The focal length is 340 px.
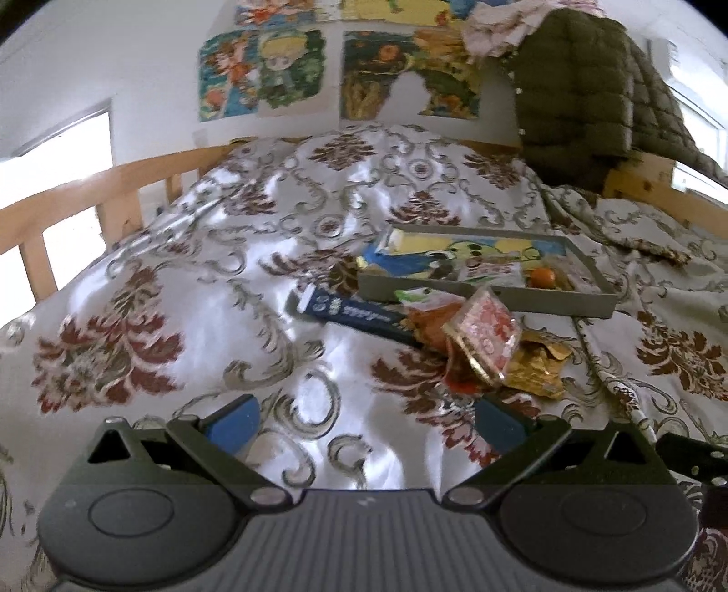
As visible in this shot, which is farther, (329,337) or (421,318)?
(421,318)

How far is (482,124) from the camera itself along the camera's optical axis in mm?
1097

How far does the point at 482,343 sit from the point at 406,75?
1.146 metres

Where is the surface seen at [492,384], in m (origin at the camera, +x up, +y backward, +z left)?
(-0.063, -0.293, -0.114)

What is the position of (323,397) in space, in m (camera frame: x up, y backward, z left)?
(-0.058, -0.236, 0.033)

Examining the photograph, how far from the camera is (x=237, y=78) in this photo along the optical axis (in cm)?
97.1

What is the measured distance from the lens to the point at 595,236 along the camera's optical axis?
0.599m

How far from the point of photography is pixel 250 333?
0.308 meters

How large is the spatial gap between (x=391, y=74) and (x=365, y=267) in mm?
1009

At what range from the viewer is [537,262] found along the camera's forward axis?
20.63 inches

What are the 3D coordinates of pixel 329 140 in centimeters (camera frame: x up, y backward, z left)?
(45.9, -80.0, 10.4)

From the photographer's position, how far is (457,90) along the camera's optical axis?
3.386ft

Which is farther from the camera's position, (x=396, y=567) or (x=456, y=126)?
(x=456, y=126)

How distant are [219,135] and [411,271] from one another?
106.6cm

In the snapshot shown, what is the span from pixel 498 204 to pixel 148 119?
4.502ft

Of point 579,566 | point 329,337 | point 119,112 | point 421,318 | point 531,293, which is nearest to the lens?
point 579,566

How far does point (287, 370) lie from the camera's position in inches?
11.23

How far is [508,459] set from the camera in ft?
0.233

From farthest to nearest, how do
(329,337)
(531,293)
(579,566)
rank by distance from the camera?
(531,293)
(329,337)
(579,566)

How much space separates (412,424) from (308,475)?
3.32 inches

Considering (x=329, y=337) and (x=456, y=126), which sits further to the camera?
(x=456, y=126)

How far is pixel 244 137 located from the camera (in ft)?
3.585

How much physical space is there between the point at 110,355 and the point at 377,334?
10.37 inches
